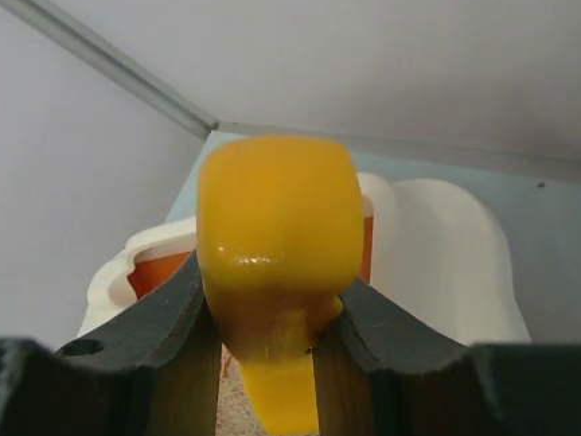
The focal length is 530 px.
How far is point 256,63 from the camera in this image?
1.508 feet

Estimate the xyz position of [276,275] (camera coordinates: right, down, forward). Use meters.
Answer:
(-0.002, 0.008, 0.077)

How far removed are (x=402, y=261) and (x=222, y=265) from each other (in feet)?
0.563

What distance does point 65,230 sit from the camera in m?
0.648

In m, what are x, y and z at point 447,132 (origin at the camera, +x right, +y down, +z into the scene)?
(0.124, -0.068, 0.418)

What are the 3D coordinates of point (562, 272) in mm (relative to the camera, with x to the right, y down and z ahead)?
(176, 35, 347)

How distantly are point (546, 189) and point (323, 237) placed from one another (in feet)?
1.134

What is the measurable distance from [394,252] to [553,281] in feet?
0.557

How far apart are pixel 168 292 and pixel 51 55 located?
589 mm

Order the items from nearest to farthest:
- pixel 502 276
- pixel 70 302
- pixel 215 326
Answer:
pixel 215 326
pixel 502 276
pixel 70 302

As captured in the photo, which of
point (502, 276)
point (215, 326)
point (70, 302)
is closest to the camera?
point (215, 326)

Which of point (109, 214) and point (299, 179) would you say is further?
point (109, 214)

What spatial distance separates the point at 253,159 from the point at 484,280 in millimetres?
204

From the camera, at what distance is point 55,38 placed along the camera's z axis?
582 millimetres

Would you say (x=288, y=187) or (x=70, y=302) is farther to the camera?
(x=70, y=302)

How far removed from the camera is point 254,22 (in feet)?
1.273

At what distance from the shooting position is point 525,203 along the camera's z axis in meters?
0.381

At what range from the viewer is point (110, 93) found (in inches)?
25.51

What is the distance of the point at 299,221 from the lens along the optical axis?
7.7cm

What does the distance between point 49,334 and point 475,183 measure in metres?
0.544

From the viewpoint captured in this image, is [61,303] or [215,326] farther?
[61,303]

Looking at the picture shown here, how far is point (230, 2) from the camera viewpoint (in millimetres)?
374

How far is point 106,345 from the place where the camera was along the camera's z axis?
0.251 feet
